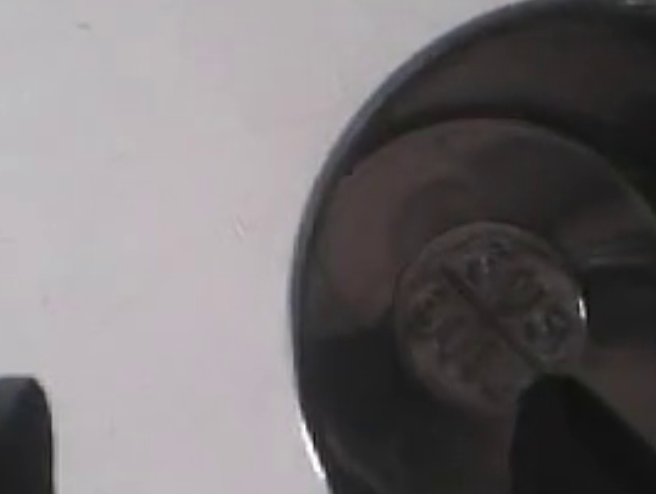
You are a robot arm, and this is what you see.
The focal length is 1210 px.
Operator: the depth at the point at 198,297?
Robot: 22.8 centimeters
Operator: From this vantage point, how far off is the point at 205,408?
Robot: 22.6 centimeters
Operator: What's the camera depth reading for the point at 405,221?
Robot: 22.3 centimeters
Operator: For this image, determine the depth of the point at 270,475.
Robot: 22.5 centimeters
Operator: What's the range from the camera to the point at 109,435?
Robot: 22.4 centimeters
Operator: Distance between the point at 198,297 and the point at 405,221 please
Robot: 4.1 centimeters
